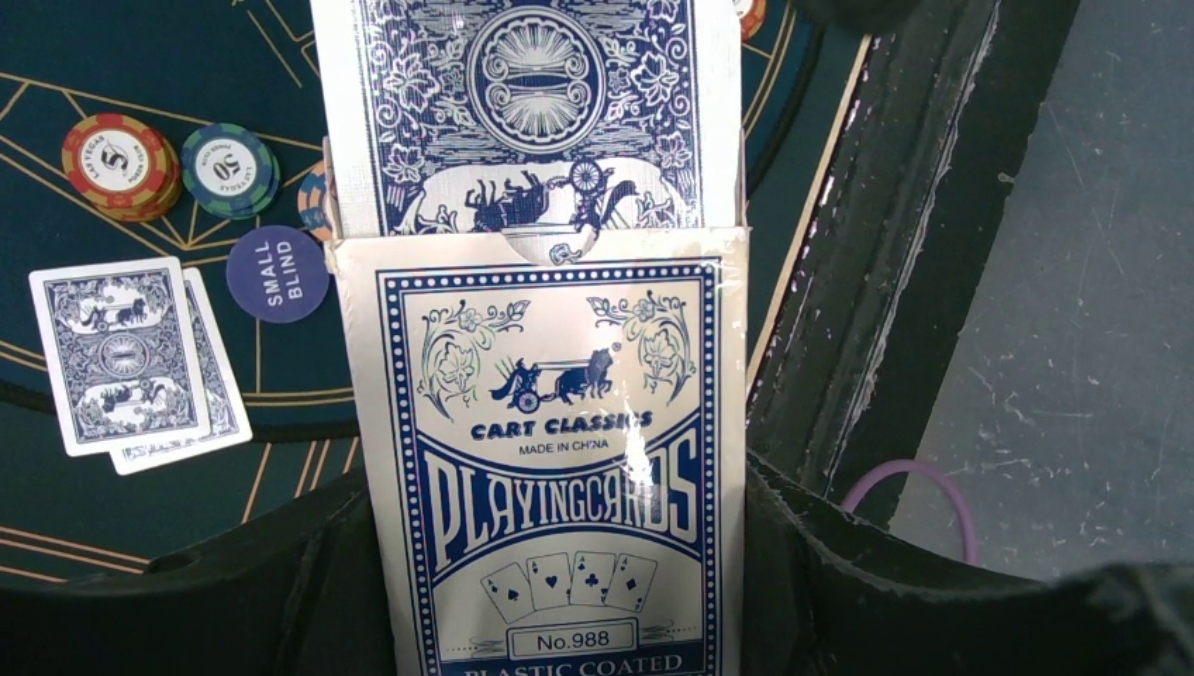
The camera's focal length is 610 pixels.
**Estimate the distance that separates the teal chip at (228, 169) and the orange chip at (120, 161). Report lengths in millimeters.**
40

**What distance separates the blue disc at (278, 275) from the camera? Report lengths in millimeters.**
291

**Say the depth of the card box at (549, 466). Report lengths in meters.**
0.099

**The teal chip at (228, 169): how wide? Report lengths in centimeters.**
4.2

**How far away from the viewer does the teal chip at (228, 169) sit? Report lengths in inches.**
11.0

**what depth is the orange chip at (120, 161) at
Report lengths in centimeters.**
25.9

